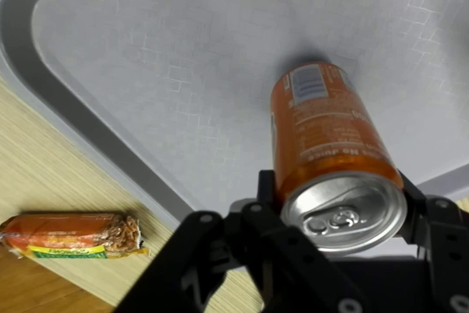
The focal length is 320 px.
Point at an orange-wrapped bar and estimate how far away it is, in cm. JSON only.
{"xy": [72, 235], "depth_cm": 27.9}
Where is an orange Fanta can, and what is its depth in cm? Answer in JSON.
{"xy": [328, 117], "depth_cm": 14.1}
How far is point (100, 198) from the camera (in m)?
0.29
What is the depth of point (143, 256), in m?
0.33
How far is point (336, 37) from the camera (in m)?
0.21
